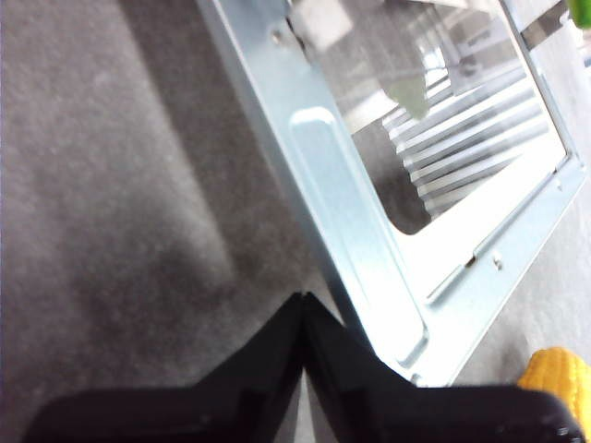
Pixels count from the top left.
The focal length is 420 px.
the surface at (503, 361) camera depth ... 9.8in
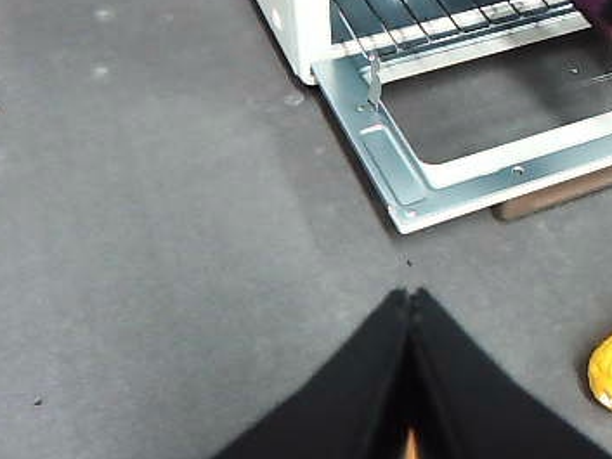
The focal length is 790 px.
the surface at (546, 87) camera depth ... 22.9in
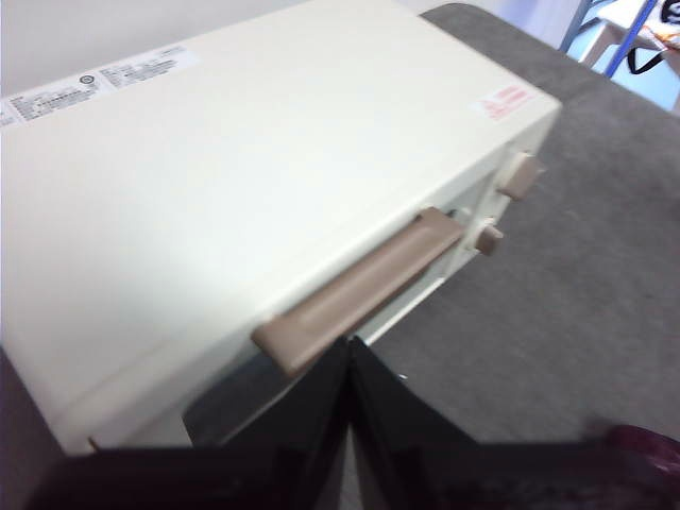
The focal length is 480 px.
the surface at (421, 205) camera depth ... 11.0in
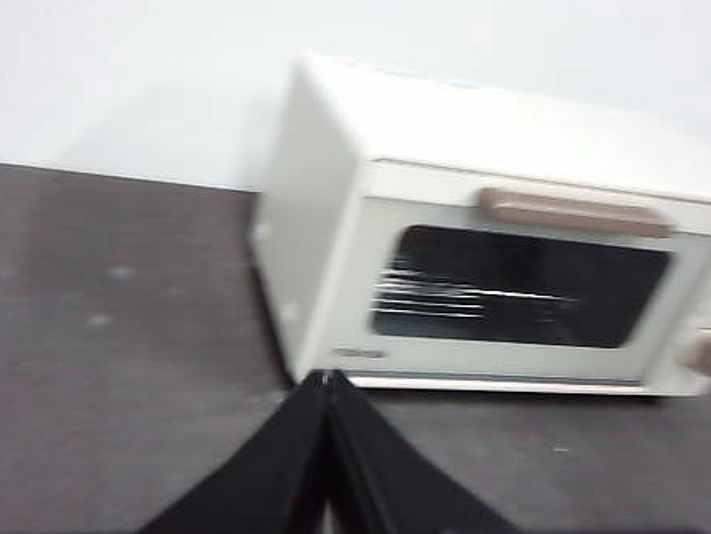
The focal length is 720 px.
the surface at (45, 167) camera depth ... 29.3in
